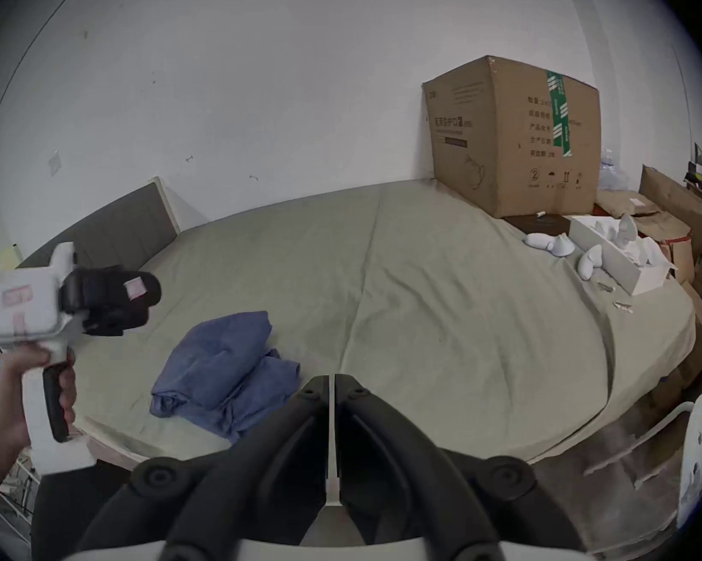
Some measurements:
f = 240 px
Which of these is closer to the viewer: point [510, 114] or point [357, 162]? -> point [510, 114]
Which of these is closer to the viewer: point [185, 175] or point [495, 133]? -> point [495, 133]
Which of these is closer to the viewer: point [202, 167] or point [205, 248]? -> point [205, 248]
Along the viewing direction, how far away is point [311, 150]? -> about 42.3 inches
